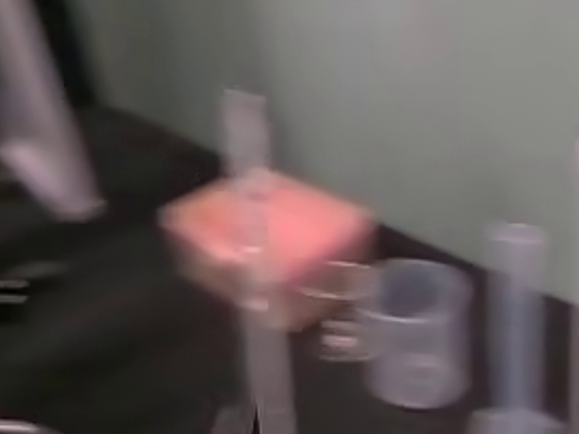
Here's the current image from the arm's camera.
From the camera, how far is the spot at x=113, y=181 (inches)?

The distance from the camera to the spot at x=113, y=181 is 31.0 in.

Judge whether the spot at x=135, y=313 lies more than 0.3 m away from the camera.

yes

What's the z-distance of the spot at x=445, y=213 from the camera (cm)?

The camera is separated from the spot at x=445, y=213 by 101.8 cm.

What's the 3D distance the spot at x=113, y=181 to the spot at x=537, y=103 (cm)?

The vector from the spot at x=113, y=181 to the spot at x=537, y=103 has a length of 41.9 cm.

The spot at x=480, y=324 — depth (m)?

The depth of the spot at x=480, y=324 is 0.537 m.

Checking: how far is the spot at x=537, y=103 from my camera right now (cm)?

The z-distance from the camera to the spot at x=537, y=103 is 82.2 cm.

